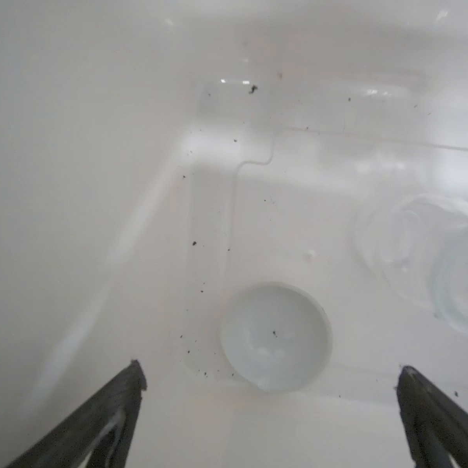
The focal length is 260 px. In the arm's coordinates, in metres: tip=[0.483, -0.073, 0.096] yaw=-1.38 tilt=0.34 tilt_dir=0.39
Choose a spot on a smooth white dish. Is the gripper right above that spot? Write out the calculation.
Smooth white dish: at (276, 336)
Going straight down, the gripper lands at: (274, 302)
Error right in the picture ~ 0.001 m
Error up in the picture ~ -0.023 m
Picture right, in the arm's axes = (cos(yaw), sin(yaw)) = (cos(-1.38), sin(-1.38)) = (0.190, -0.982)
Picture up, in the arm's axes = (-sin(yaw), cos(yaw)) = (0.982, 0.190)
Move = error right * picture right + error up * picture up = 0.001 * (0.190, -0.982) + (-0.023) * (0.982, 0.190) = (-0.022, -0.005) m
Goal = tip + move = (0.483, -0.073) + (-0.022, -0.005) = (0.461, -0.078) m
Distance to move = sqrt((-0.022)**2 + (-0.005)**2) = 0.023 m
Lined up (within 0.02 m)? 0.023 >= 0.02, so no
